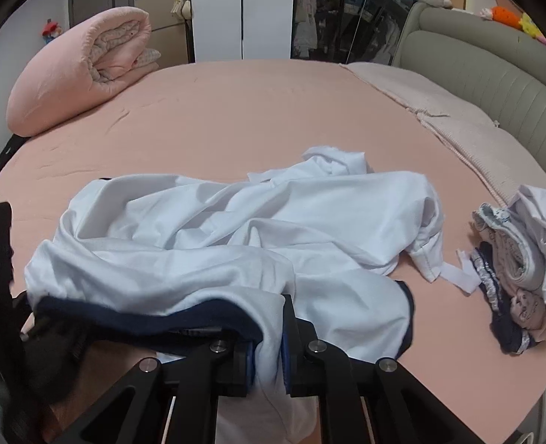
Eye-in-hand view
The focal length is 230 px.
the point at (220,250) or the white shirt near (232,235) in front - The point at (220,250)
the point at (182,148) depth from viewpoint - 0.284 m
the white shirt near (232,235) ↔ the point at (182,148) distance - 0.181 m
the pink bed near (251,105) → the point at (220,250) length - 0.359 m
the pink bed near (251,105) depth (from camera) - 0.403 m
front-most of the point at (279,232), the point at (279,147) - The point at (279,232)
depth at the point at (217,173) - 0.244 m
